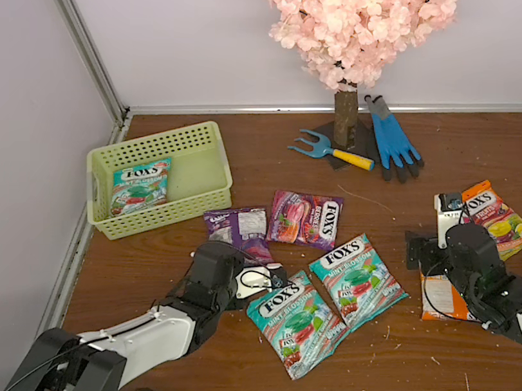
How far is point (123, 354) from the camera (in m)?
0.489
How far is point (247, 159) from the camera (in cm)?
112.9
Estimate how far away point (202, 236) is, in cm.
99.4
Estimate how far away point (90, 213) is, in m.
0.949
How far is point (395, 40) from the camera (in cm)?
73.5
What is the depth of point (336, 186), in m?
1.085
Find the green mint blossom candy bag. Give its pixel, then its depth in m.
(358, 284), 0.906 m
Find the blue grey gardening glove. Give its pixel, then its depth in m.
(394, 152), 1.113 m
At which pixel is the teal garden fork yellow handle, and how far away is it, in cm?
(318, 151), 114.1 cm
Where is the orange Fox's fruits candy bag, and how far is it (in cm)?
(511, 236), 97.6 cm
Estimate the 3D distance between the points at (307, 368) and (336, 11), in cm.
60.3
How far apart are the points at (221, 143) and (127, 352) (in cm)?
60.8
